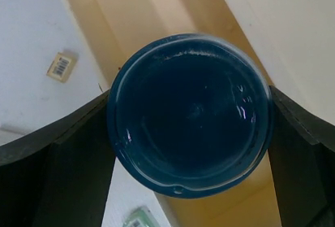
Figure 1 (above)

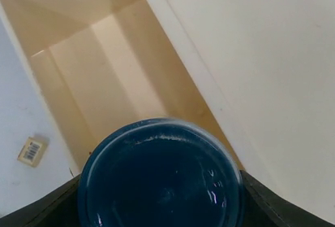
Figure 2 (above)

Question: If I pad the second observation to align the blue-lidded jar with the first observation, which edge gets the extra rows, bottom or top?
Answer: bottom

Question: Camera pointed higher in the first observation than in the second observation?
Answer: no

